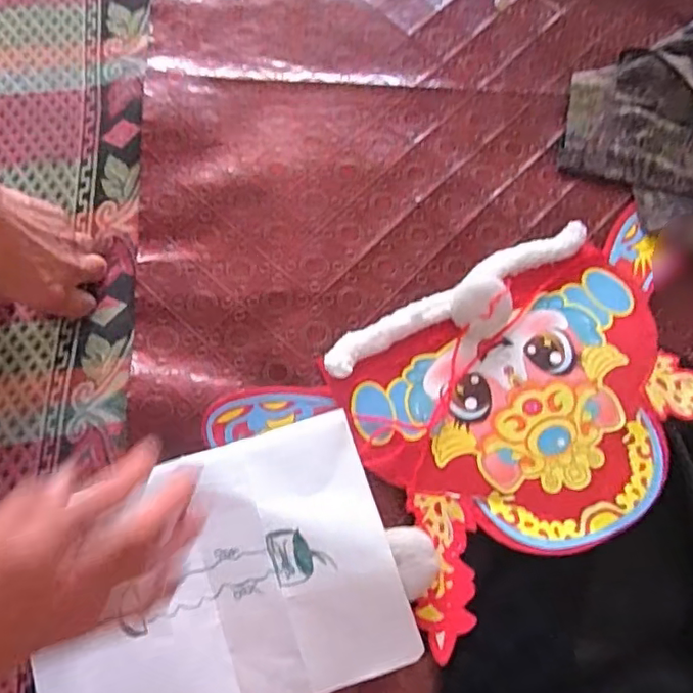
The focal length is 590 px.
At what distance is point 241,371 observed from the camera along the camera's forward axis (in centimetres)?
47.4

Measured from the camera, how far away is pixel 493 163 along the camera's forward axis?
53.7 cm

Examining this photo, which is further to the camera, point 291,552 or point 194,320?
point 194,320

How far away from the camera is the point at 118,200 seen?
50.3 cm

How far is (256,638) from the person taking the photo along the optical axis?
413 millimetres

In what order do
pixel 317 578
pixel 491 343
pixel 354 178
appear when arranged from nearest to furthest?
pixel 317 578
pixel 491 343
pixel 354 178

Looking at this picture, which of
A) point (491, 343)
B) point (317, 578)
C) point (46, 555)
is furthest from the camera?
point (491, 343)

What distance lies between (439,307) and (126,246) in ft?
0.877

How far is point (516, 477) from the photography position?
1.435 feet

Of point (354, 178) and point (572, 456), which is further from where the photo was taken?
point (354, 178)

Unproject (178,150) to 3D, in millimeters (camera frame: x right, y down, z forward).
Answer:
(-146, -170, 513)

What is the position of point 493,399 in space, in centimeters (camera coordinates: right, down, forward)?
(11.3, 4.1, 45.5)

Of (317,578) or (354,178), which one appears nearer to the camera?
(317,578)

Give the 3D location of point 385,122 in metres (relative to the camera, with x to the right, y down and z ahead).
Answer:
(0.036, -0.205, 0.539)

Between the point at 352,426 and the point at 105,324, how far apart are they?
217mm

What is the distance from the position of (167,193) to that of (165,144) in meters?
0.045

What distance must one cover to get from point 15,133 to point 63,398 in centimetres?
24.4

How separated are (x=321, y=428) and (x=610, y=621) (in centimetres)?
24.7

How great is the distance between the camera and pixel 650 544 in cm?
43.1

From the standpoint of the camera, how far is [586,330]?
0.473 meters

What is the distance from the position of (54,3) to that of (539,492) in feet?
2.022

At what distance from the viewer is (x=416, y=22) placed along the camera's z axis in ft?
1.874

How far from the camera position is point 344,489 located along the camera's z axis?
16.92 inches
